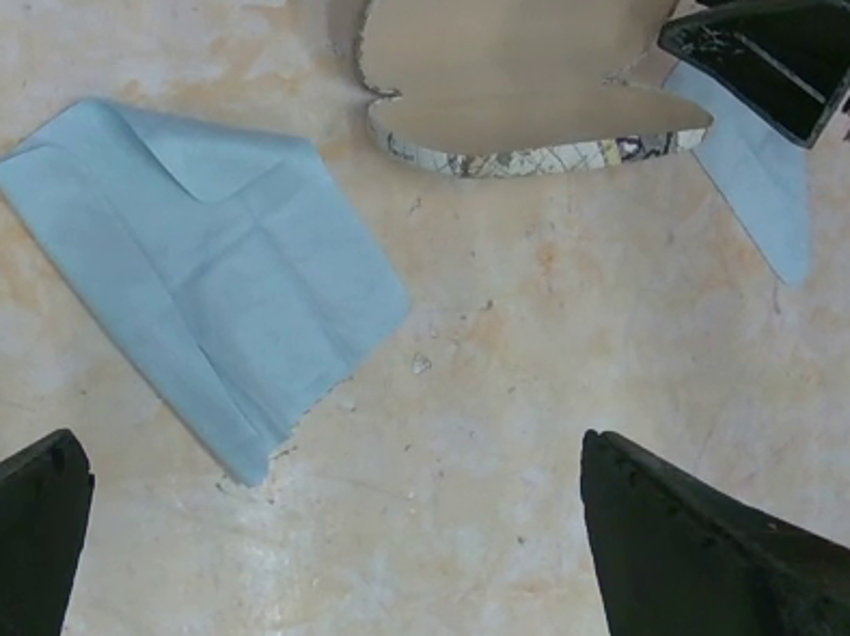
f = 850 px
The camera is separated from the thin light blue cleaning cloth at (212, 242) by 30.3cm.
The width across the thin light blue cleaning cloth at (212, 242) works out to 13.2cm.
